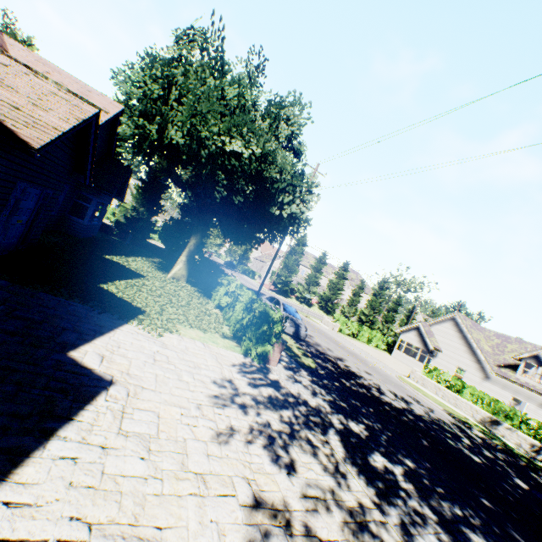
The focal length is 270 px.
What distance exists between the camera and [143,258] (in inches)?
738

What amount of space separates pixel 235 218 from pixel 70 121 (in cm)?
763

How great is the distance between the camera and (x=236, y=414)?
554 cm

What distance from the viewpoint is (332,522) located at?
3943 mm

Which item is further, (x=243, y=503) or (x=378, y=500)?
(x=378, y=500)

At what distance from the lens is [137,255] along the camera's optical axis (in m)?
19.2

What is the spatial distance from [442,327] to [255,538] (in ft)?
112

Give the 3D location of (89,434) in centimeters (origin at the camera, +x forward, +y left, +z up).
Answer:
(354, 237, -213)

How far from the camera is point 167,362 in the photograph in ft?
20.9

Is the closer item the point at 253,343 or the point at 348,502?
the point at 348,502

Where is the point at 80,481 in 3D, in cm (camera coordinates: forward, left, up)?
(293, 205, -227)

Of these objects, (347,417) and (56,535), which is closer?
(56,535)

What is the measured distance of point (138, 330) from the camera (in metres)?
7.31

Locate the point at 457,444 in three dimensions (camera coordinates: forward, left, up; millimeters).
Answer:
(10484, -7224, -6700)

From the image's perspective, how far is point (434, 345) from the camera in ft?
97.4

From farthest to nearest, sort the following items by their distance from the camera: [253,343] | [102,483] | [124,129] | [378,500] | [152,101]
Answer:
[152,101]
[124,129]
[253,343]
[378,500]
[102,483]

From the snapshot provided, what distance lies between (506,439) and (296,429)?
55.4 feet

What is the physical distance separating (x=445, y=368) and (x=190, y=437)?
32528 millimetres

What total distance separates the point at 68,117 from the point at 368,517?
11517 millimetres

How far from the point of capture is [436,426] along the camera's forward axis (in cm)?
1159

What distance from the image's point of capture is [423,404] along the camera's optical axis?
14859 millimetres

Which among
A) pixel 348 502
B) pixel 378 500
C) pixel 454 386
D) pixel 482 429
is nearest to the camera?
pixel 348 502

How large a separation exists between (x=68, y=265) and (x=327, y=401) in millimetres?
10160
